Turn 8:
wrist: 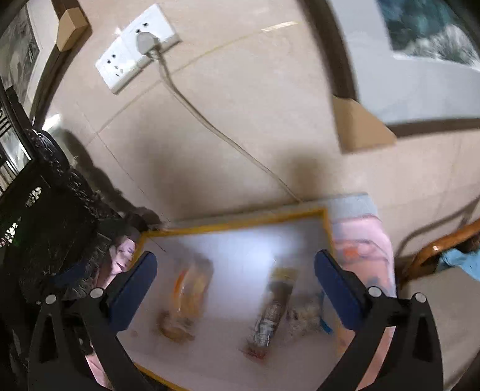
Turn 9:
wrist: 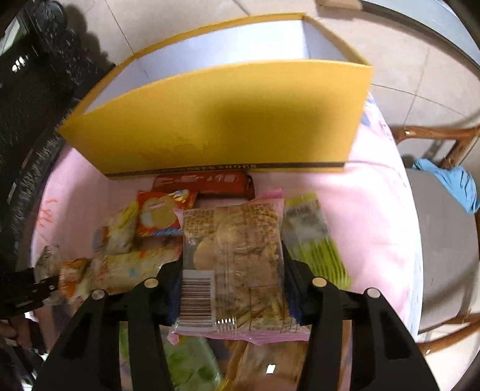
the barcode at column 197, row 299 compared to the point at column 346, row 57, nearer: the barcode at column 197, row 299
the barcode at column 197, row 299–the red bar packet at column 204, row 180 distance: 12.4 centimeters
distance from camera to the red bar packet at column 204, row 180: 18.7 centimeters
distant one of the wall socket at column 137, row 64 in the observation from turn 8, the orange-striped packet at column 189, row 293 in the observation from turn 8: the orange-striped packet
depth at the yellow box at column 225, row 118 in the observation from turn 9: 15.2 centimeters
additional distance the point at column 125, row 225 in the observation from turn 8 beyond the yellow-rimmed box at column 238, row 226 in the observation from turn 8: 19.0 centimeters
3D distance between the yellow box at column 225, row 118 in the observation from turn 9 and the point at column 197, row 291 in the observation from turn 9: 13.1 centimeters
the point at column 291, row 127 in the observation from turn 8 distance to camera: 28.2 centimeters
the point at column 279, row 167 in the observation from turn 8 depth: 34.1 centimeters
